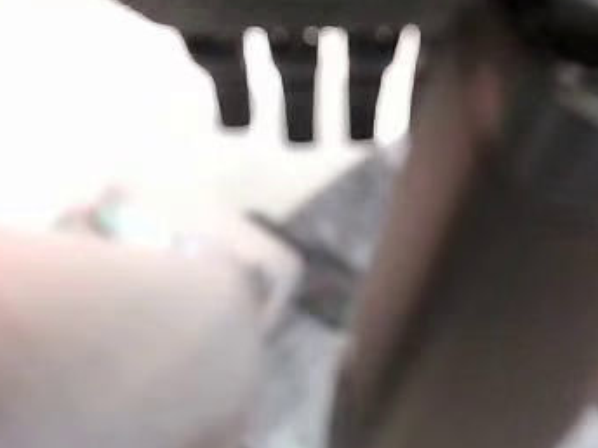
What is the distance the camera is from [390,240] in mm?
70

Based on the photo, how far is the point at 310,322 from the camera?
51.5cm

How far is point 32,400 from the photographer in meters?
0.088

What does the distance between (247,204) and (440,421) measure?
18.23 inches

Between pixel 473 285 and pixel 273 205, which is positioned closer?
pixel 473 285

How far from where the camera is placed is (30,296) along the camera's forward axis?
0.104m

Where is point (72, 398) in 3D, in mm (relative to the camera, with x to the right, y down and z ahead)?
(-38, 30, 95)

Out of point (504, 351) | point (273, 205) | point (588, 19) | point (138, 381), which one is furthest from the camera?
point (273, 205)

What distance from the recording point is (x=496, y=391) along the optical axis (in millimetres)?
71

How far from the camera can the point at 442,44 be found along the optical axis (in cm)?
5.2

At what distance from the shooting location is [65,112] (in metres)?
0.578

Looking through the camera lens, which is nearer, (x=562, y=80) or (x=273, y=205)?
(x=562, y=80)

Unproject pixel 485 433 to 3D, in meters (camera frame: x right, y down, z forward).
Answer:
(0.028, 0.032, 0.080)

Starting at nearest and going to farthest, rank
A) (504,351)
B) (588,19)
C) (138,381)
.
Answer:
(588,19)
(504,351)
(138,381)

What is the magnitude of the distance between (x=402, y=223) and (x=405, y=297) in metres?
0.011

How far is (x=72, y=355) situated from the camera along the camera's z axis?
10.1 cm

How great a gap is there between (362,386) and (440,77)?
5.8 cm

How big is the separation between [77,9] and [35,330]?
22.74 inches

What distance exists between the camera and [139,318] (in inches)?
4.96

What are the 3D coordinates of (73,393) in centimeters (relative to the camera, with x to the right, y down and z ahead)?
(-3.9, 2.9, 9.6)

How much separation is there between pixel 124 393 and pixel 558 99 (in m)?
0.095

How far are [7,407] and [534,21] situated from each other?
87 mm

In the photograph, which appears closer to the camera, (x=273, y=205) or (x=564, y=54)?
(x=564, y=54)
